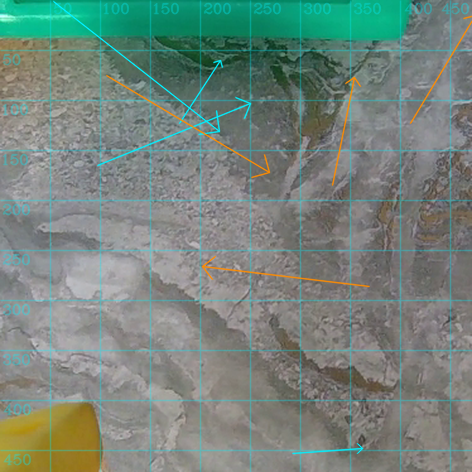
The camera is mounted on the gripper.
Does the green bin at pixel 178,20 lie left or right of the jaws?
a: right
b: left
b
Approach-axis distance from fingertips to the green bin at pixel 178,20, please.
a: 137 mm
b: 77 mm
b
